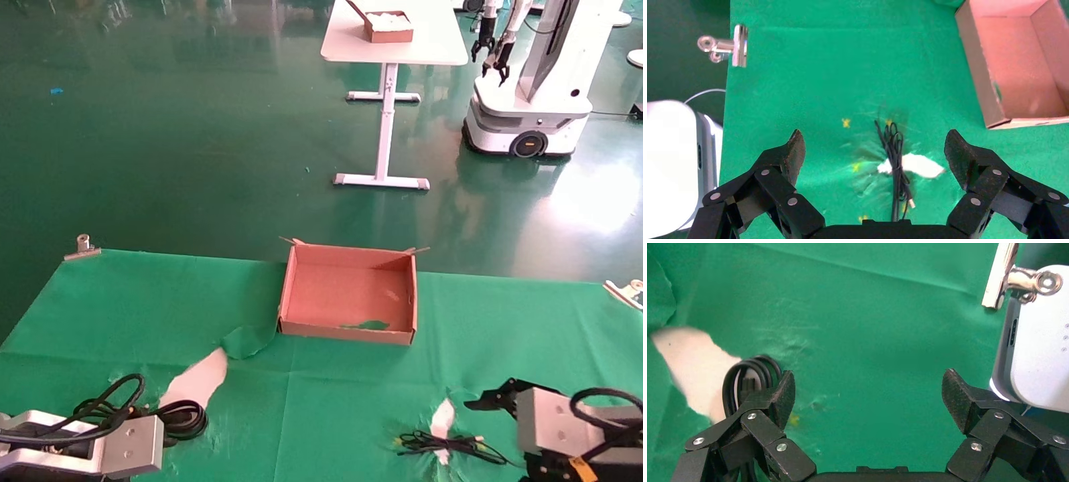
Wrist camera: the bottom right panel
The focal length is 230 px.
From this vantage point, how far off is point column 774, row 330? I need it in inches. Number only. 9.9
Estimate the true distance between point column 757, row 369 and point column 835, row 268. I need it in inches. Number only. 5.4
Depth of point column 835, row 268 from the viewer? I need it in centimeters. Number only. 25.1
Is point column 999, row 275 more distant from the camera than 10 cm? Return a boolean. True
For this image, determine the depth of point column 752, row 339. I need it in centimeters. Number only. 25.1
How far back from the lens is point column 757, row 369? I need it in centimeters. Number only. 23.9
